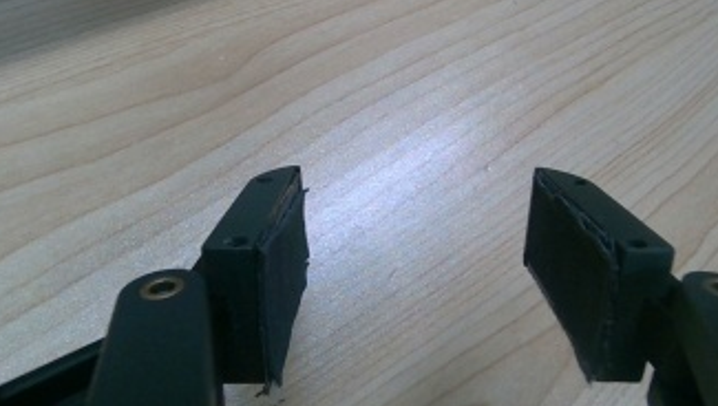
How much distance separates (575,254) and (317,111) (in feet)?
0.309

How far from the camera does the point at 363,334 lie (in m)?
0.126

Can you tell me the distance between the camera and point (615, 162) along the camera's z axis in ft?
0.548

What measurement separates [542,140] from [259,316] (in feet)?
0.412

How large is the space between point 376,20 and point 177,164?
89 millimetres

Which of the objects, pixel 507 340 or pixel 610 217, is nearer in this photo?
pixel 610 217

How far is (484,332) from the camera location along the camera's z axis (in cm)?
13.1

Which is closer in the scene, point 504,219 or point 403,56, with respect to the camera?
point 504,219

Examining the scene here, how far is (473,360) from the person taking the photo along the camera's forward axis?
12.7 cm

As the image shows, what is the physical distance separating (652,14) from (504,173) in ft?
0.412

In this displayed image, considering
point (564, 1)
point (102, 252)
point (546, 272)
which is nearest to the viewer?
point (546, 272)

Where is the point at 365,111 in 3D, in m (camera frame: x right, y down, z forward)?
(0.002, -0.030, 0.157)

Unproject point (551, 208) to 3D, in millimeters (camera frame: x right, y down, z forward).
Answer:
(40, 1, 98)

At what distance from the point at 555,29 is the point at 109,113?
16.7 cm

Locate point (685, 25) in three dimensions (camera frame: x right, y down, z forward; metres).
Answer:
(0.150, -0.082, 0.211)

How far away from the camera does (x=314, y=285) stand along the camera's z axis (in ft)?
0.425

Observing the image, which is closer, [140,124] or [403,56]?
[140,124]

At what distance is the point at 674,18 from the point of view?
0.212m

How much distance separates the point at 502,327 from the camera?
13.3 centimetres

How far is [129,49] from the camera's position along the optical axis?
15.2 cm

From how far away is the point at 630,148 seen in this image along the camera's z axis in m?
0.171

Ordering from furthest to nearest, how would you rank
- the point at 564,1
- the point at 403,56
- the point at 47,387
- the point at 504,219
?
the point at 564,1 → the point at 403,56 → the point at 504,219 → the point at 47,387

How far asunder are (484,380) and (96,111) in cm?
13.2
